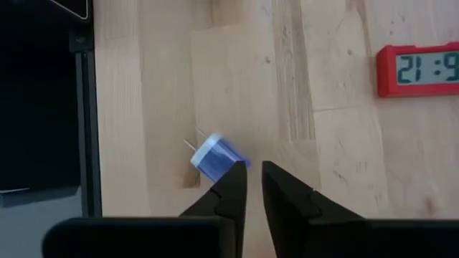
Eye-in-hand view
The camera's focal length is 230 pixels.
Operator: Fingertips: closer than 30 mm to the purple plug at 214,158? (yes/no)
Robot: no
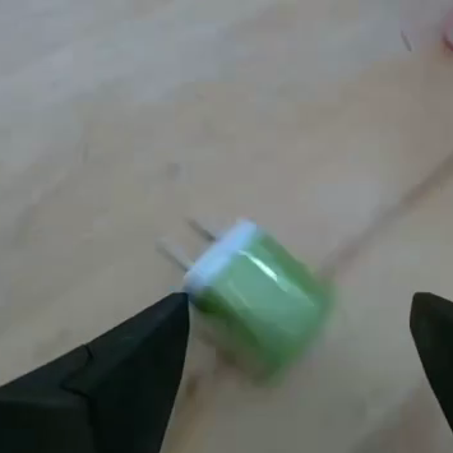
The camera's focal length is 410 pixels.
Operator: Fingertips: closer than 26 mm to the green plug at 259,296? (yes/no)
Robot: yes
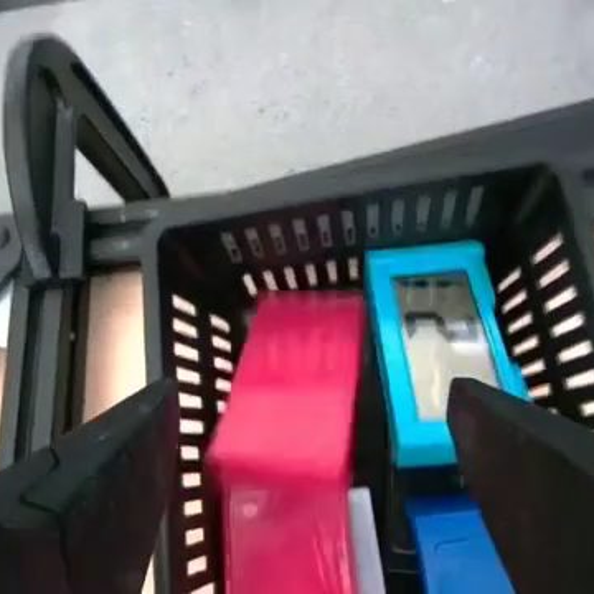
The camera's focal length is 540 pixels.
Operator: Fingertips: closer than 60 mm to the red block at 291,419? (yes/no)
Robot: yes
